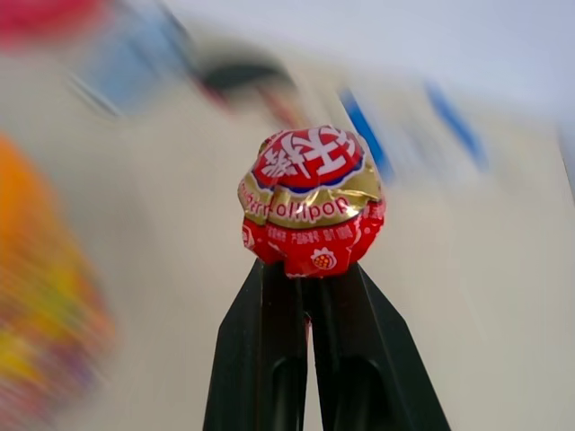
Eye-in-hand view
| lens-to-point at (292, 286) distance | 7.0cm |
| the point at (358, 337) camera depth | 6.1cm |
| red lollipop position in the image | (311, 202) |
